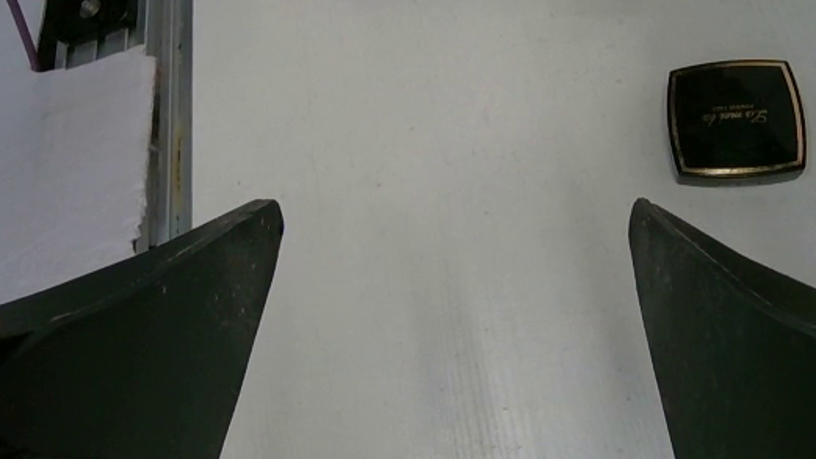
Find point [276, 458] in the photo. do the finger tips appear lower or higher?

The finger tips are higher in the photo.

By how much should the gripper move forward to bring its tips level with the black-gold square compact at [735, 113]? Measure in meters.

Roughly 0.137 m ahead of the tips.

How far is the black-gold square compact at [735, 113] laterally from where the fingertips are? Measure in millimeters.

Looks like 139 mm to the right.

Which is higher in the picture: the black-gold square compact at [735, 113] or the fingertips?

The black-gold square compact at [735, 113] is higher in the picture.

